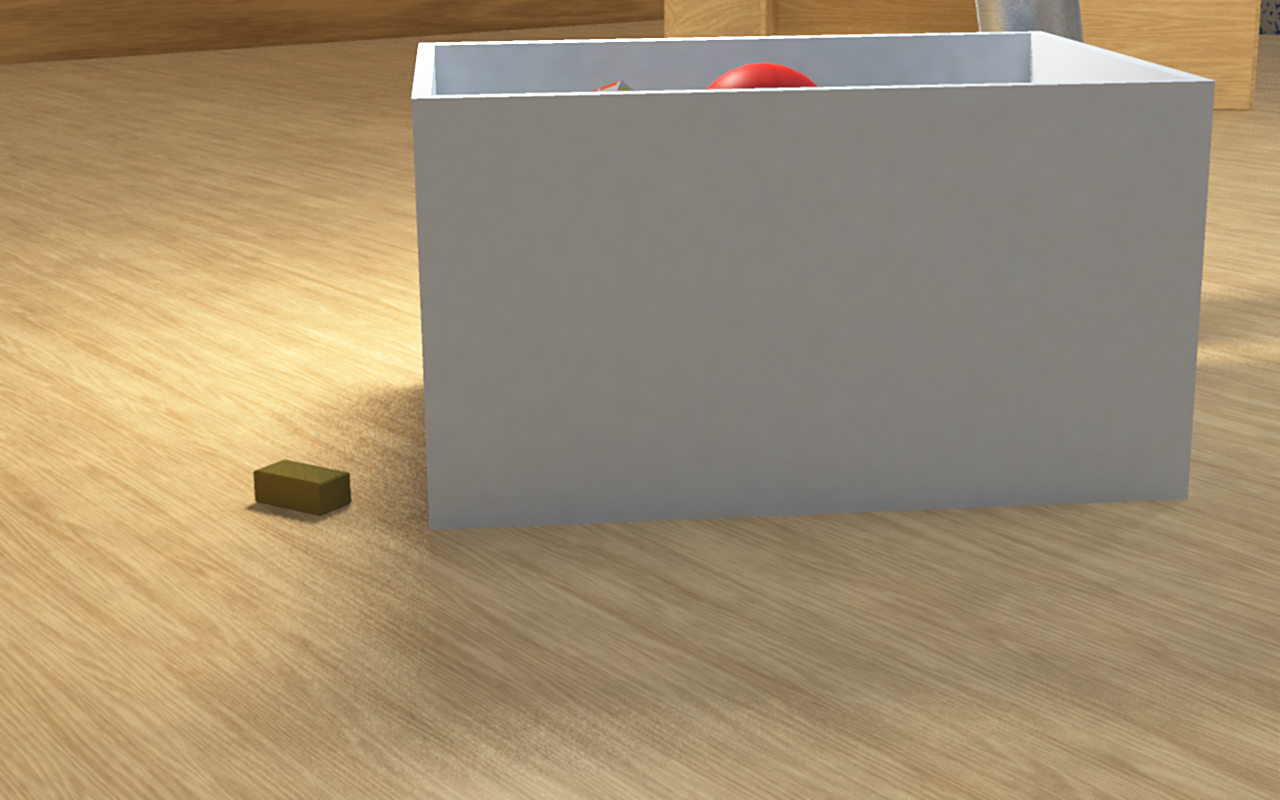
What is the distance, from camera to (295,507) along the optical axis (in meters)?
1.041

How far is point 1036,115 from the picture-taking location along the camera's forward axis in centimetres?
98.3

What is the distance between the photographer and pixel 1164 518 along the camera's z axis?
39.96 inches

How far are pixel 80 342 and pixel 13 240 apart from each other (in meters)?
0.439

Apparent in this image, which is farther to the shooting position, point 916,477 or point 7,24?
point 7,24

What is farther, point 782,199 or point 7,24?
point 7,24

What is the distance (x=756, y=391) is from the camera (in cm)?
100.7

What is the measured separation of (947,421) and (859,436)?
0.153 feet

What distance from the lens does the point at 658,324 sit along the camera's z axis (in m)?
0.993

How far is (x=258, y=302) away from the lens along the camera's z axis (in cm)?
153.9

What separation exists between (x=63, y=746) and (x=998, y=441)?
499mm

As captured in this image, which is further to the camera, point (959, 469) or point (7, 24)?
point (7, 24)

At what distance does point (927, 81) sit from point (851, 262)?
315 millimetres

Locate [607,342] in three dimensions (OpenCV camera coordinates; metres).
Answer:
(-0.016, -0.029, 0.993)

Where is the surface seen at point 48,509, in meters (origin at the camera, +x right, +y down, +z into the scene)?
(-0.315, 0.058, 1.049)

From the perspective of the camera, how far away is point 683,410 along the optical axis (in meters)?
1.006

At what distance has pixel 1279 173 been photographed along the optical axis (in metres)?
2.104

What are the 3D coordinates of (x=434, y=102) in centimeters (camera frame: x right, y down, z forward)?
(-9.9, -14.4, 95.3)

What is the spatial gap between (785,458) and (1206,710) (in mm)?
292

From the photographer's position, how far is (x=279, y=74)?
3.208m

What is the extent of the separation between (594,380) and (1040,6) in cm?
50.2
